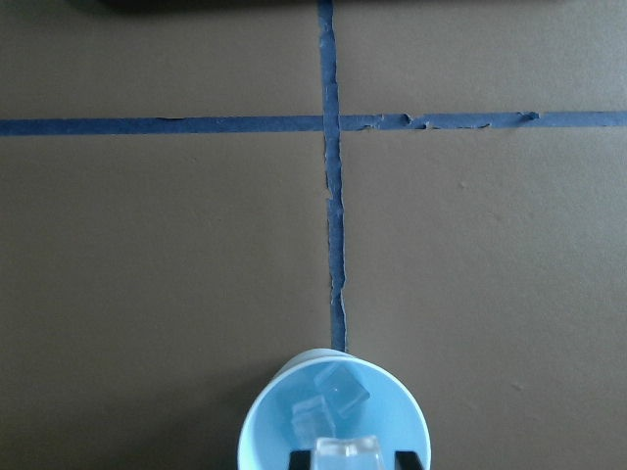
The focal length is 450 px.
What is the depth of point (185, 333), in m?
0.262
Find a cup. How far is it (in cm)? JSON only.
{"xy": [257, 431], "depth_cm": 21.7}
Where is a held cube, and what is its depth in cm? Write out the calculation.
Pixel: (346, 452)
Edge pixels: (312, 452), (381, 452)
Size in the image = 381 - 312 = 69 px
Real size ≈ 2.6 cm
Depth = focal length × real size / size in the image = 450 × 2.6 / 69 = 17.0 cm
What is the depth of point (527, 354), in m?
0.273
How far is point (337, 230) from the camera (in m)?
0.272
